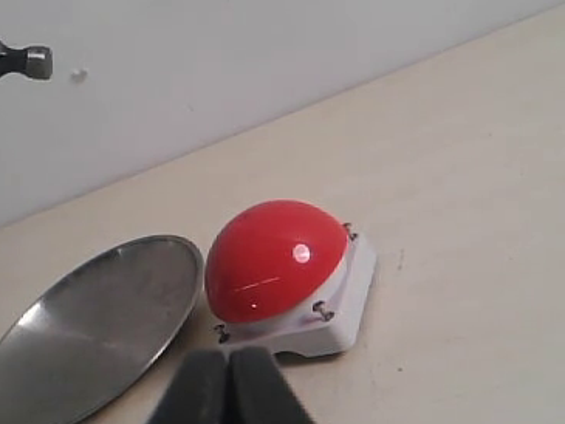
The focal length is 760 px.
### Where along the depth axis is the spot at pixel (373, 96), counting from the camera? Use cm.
67.8 centimetres.

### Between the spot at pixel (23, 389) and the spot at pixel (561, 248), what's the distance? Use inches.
15.2 inches.

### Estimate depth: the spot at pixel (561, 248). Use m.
0.417 metres.

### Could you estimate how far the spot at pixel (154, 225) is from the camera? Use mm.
695 millimetres.

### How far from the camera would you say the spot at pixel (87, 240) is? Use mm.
744 millimetres.

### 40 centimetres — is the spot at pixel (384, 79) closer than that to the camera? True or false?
False.

